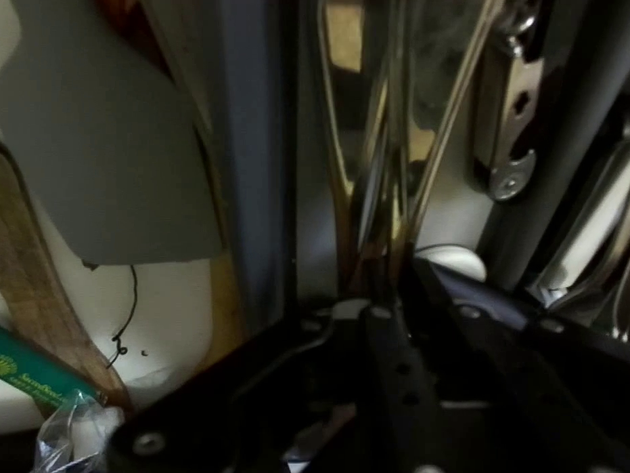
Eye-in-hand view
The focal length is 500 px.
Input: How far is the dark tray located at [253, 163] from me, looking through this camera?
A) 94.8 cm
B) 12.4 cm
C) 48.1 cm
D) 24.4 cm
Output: B
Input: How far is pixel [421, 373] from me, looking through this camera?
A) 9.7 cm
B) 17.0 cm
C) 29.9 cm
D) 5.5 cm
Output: A
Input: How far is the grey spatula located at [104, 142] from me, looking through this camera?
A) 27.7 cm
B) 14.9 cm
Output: B
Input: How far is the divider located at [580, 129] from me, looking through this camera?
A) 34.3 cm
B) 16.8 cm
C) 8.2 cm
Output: B
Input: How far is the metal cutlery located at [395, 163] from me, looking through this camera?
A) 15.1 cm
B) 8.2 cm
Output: A
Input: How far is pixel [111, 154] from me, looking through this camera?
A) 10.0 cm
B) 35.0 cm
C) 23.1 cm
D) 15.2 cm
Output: D
